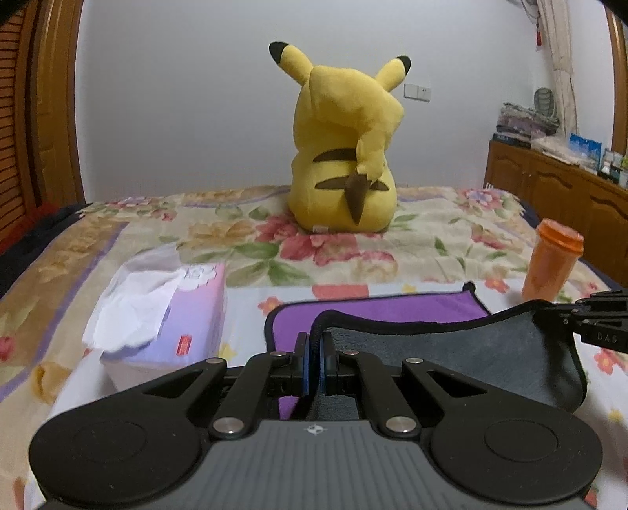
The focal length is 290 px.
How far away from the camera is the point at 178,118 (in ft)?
4.116

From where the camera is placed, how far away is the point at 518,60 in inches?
48.74

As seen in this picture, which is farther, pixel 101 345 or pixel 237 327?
pixel 237 327

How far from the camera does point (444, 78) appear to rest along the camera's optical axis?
1333 mm

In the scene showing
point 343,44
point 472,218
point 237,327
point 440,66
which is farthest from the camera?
point 440,66

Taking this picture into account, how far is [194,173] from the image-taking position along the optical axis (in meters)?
1.426

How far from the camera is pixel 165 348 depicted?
0.197 metres

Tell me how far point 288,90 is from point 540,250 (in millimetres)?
1405

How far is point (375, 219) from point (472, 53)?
5.414 feet

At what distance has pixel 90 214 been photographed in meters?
0.567

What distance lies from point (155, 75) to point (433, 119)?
5.210 ft

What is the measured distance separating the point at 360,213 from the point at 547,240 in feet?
1.142

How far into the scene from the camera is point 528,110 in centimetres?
118.4

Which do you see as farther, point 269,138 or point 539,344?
point 269,138

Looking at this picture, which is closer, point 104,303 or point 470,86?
point 104,303

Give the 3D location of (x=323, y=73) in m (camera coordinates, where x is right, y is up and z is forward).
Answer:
(0.010, 0.370, 0.453)

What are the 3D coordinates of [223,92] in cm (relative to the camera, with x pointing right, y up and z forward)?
(-48.8, 92.1, 123.5)

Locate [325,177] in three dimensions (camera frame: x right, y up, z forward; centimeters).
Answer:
(1.5, 18.6, 54.9)

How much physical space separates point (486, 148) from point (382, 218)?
1576 millimetres

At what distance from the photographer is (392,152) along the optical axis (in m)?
1.549

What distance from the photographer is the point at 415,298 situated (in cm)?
37.6

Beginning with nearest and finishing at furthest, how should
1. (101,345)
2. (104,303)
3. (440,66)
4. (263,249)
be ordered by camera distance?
(101,345) < (104,303) < (263,249) < (440,66)

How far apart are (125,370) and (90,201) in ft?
5.855
